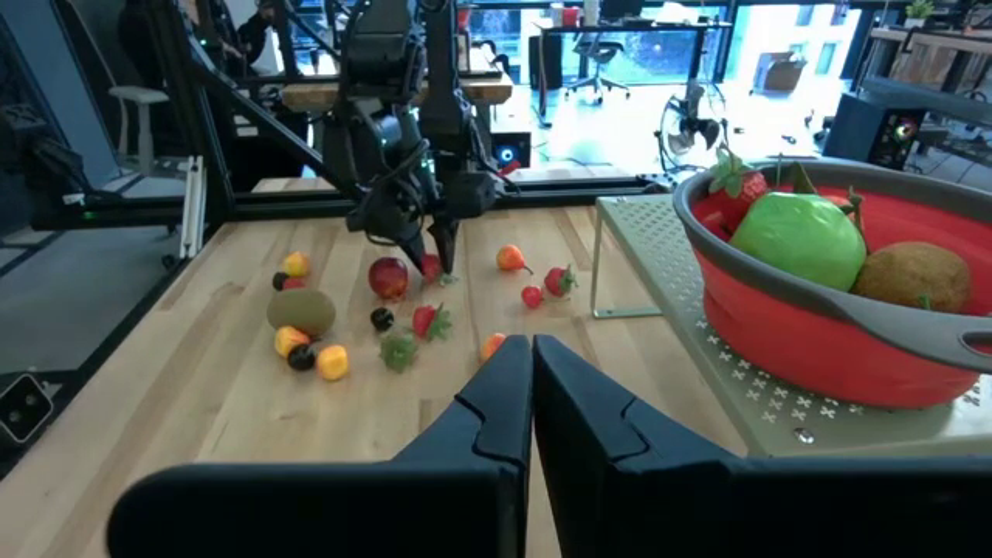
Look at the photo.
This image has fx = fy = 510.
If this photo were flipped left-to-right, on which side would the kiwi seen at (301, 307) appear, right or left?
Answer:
Right.
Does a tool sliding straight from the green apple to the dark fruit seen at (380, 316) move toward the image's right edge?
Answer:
No.
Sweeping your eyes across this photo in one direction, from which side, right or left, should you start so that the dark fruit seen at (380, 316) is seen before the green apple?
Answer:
Left.
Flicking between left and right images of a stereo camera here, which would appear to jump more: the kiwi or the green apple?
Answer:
The green apple.
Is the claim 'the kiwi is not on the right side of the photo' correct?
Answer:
Yes.
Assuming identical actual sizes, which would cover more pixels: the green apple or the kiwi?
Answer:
The green apple.
